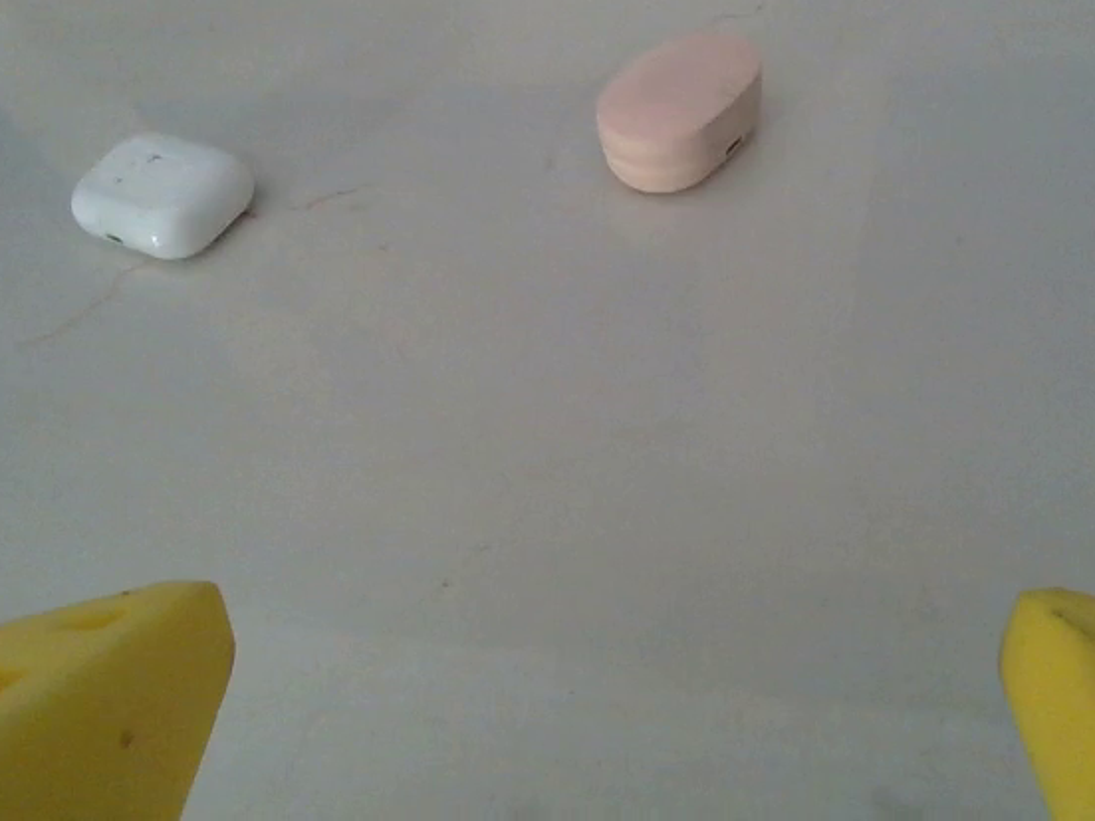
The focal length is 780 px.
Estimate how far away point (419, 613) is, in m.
0.17
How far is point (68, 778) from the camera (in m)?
0.07
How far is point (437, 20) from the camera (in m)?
0.33
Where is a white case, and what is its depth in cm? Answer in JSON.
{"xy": [163, 195], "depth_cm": 25.1}
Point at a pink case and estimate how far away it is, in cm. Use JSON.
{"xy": [681, 110], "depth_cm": 22.8}
